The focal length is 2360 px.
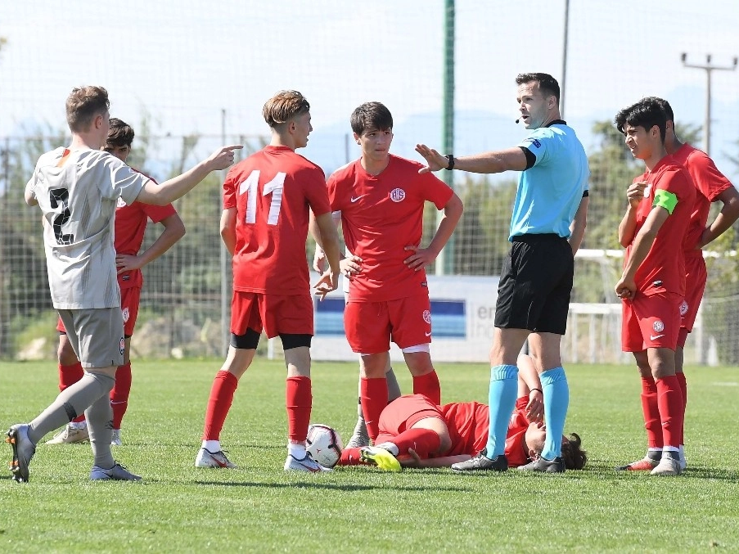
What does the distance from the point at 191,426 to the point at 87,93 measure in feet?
21.5

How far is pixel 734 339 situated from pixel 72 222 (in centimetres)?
3969

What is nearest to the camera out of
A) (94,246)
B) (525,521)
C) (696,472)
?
(525,521)

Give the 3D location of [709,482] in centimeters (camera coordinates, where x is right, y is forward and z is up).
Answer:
(169, 1173, -102)

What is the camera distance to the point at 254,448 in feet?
47.4

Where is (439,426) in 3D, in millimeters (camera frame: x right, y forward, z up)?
(387, 12947, -823)

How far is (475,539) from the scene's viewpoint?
8353mm

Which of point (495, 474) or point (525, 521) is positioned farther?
point (495, 474)

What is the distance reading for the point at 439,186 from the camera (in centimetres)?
1428

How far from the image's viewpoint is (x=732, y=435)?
17057 millimetres

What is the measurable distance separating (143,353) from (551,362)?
32.3 meters

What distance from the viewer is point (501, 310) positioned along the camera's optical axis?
12.3 metres

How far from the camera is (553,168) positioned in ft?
39.6

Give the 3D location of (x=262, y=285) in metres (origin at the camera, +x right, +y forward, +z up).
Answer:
(-0.55, 12.05, -0.04)

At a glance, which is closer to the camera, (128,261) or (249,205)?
(249,205)

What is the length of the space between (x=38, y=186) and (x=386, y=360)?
397cm

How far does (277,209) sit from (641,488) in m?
2.40

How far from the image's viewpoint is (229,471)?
11.8m

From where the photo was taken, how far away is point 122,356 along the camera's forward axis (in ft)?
35.8

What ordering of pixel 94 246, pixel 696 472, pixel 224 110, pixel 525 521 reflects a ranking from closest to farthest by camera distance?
pixel 525 521 → pixel 94 246 → pixel 696 472 → pixel 224 110

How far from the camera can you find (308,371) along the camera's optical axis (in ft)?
40.2

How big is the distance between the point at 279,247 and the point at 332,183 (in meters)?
2.38

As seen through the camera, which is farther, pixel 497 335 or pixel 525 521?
pixel 497 335
